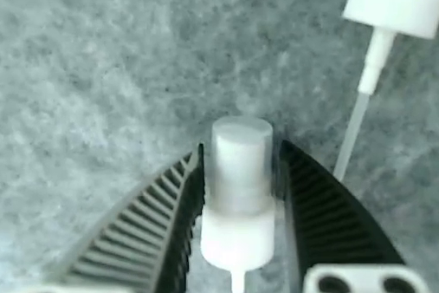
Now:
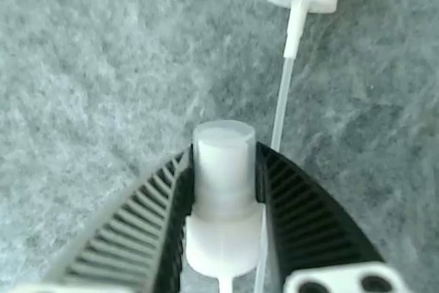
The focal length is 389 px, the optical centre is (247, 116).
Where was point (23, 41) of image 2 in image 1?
[19, 50]
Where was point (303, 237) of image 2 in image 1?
on the gripper
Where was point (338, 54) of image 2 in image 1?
[415, 79]
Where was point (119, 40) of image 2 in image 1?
[144, 52]
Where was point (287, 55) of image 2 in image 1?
[363, 89]
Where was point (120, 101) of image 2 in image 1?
[148, 125]
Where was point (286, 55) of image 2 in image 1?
[361, 89]
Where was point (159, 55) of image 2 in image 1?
[196, 73]
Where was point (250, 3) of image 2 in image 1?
[315, 12]
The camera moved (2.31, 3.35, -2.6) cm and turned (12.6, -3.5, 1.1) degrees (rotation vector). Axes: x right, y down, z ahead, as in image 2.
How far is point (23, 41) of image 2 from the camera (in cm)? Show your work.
In image 1: (19, 50)
Lens distortion: small
Corrected for the turn = (19, 50) rotated by (-12.6, 3.5, -1.1) degrees = (52, 141)
Disparity in y = 141 - 41 = 100 px
Pixels from centre = 141 - 116 = 25 px
Depth = (focal length × move down - pixels from centre × move ahead) / disparity = (389 × 3.35 - 25 × (-2.6)) / 100 = (1303.15 - (-65)) / 100 = 1368.15 / 100 = 13.7 cm
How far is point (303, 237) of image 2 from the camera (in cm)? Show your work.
In image 1: it moves with the camera, so can't triangulate
Depth ≈ 9.1 cm
